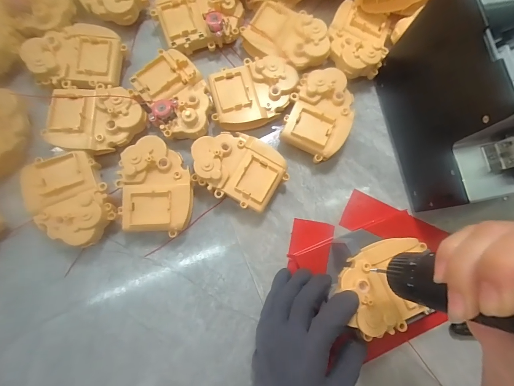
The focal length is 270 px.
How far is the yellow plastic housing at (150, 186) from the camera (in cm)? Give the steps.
Edge pixels: (154, 135), (154, 231)
Actual size ≈ 10.2 cm
Apparent size = 231 − 135 = 96 px
Distance from the camera = focal length × actual size ÷ apparent size = 270 × 10.2 ÷ 96 = 28.7 cm
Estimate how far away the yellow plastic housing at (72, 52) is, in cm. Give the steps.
Edge pixels: (19, 54), (124, 56)
Actual size ≈ 11.7 cm
Apparent size = √((124 − 19)² + (56 − 54)²) = 105 px
Distance from the camera = focal length × actual size ÷ apparent size = 270 × 11.7 ÷ 105 = 30.1 cm
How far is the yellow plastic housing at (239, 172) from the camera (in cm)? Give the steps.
Edge pixels: (193, 176), (288, 176)
Actual size ≈ 10.5 cm
Apparent size = 288 − 193 = 95 px
Distance from the camera = focal length × actual size ÷ apparent size = 270 × 10.5 ÷ 95 = 29.8 cm
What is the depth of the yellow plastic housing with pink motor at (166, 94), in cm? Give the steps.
Edge pixels: (160, 50), (204, 135)
Actual size ≈ 11.0 cm
Apparent size = √((204 − 160)² + (135 − 50)²) = 96 px
Distance from the camera = focal length × actual size ÷ apparent size = 270 × 11.0 ÷ 96 = 30.9 cm
